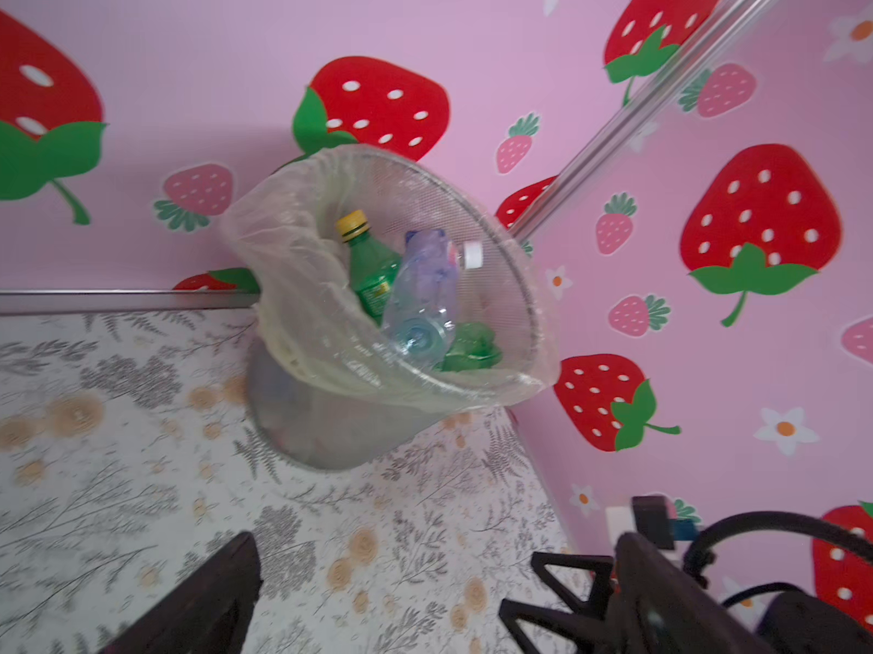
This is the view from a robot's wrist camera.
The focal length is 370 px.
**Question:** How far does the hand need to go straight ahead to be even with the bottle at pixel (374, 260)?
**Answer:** 30.5 centimeters.

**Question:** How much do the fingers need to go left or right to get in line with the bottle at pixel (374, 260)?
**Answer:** 6.3 centimeters left.

